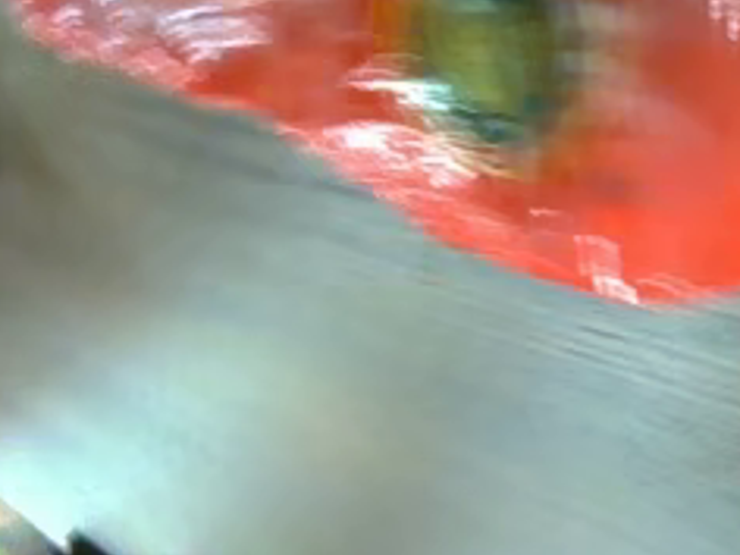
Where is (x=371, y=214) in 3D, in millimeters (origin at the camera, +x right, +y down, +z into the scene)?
(1, -12, 197)

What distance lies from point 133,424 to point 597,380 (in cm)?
29.5

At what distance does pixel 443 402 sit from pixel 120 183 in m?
0.120

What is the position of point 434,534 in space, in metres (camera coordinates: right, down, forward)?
(0.017, 0.065, 0.264)

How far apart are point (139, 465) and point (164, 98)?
268mm

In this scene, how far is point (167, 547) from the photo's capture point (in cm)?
52.6

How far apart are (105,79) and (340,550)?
159 mm

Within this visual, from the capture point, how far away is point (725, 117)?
10.9cm

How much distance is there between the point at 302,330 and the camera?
0.829ft

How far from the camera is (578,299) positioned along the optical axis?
16.1cm

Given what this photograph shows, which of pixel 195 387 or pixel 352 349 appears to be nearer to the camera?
pixel 352 349

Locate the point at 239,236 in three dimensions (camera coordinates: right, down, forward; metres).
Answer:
(-0.029, -0.010, 0.251)

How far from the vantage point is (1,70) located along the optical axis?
31.2cm

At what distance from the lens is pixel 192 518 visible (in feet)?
1.488

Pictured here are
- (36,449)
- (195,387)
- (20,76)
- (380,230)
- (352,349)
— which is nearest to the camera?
(380,230)

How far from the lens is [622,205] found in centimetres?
12.1

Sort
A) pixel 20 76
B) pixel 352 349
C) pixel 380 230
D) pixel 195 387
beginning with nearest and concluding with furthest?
pixel 380 230
pixel 352 349
pixel 20 76
pixel 195 387

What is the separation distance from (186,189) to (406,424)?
7.7 centimetres

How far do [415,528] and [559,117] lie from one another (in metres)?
0.174

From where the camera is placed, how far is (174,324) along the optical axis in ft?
1.067

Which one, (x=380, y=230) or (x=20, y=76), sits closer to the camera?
(x=380, y=230)

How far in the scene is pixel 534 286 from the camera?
16.8 cm
